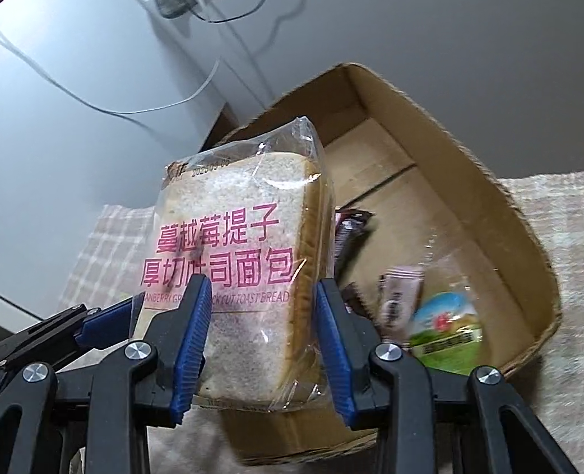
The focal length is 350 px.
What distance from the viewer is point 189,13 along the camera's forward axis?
22.13 inches

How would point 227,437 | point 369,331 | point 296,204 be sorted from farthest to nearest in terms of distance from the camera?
1. point 227,437
2. point 296,204
3. point 369,331

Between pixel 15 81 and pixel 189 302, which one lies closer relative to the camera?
pixel 189 302

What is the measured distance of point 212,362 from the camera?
0.115 m

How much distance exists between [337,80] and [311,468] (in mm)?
294

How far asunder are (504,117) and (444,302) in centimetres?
58.5

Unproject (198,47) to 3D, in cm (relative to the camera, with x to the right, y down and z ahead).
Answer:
(-19.5, -40.4, 64.2)

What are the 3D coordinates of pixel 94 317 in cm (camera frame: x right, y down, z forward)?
(-9.6, 4.3, 14.9)

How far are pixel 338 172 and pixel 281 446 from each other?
0.214 metres

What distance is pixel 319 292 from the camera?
0.106m

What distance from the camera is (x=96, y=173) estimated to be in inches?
20.44

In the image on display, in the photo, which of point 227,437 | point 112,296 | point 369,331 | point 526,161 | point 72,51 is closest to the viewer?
point 369,331

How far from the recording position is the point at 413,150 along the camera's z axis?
0.241 metres

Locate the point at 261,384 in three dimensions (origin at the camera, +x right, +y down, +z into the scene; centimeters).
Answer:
(-0.9, 4.7, 10.4)

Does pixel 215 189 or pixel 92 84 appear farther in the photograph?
pixel 92 84

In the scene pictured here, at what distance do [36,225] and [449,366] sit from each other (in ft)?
1.821

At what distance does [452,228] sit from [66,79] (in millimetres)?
600

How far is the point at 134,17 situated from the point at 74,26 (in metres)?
0.143

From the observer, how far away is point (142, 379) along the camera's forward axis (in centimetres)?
7.1

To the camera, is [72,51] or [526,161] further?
[526,161]

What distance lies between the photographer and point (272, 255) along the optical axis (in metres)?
0.114

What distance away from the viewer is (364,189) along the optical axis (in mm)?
263

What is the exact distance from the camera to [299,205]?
0.385 ft
